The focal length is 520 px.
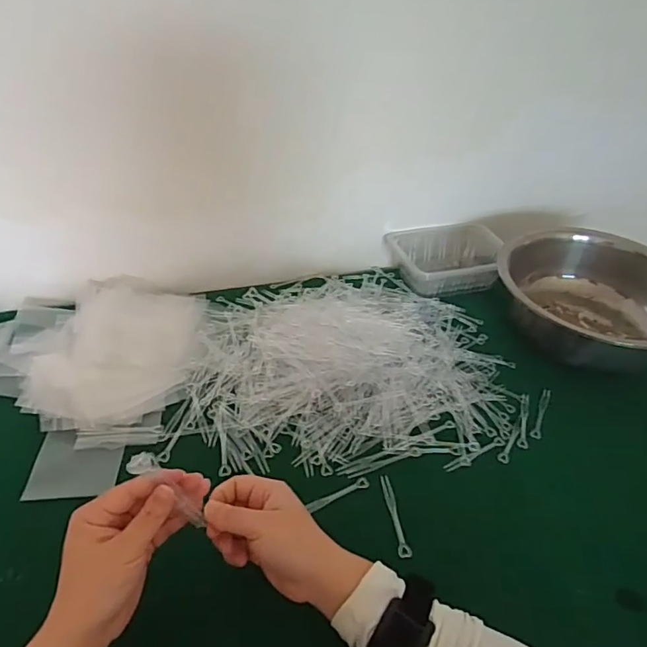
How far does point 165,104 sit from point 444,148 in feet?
1.473

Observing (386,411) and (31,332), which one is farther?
(31,332)

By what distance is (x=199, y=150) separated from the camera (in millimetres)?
749

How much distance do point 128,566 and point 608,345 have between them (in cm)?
59.9

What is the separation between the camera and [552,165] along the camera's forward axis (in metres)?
0.900

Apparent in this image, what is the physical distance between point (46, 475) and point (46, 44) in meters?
0.533

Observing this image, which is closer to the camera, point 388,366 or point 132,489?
point 132,489

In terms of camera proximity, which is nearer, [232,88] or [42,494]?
[42,494]

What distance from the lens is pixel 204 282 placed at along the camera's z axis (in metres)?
0.804

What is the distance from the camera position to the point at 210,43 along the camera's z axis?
670mm

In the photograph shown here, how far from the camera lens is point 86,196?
75.4cm

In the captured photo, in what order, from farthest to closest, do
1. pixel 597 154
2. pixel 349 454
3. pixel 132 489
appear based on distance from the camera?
pixel 597 154
pixel 349 454
pixel 132 489

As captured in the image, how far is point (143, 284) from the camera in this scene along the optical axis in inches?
28.98

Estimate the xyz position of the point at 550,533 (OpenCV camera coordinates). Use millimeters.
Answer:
(214, 197, 478)

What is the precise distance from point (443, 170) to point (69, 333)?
0.634m

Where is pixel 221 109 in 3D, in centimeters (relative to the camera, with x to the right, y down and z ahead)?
(-14.0, -29.7, 72.0)

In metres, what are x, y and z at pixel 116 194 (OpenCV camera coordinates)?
(-0.302, -0.188, 0.764)

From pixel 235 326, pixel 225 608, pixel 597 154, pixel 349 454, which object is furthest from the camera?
pixel 597 154

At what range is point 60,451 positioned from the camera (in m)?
0.531

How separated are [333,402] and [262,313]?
165 millimetres

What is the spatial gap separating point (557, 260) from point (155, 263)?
1.952ft

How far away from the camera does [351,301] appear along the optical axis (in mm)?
728

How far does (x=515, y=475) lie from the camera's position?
1.703 ft
